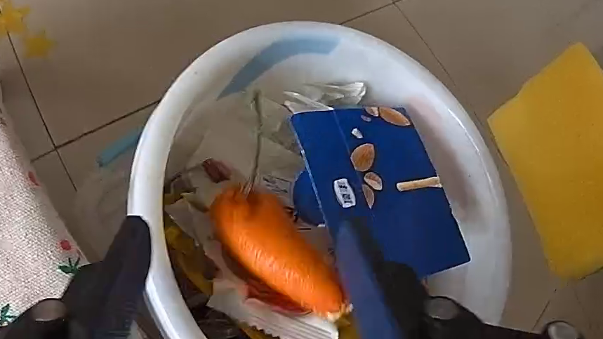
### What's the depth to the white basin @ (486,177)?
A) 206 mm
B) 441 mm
A

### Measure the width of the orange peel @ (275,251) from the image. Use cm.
2.4 cm

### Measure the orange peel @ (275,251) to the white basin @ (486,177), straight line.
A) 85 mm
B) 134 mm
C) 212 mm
B

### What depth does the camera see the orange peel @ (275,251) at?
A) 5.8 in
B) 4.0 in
A

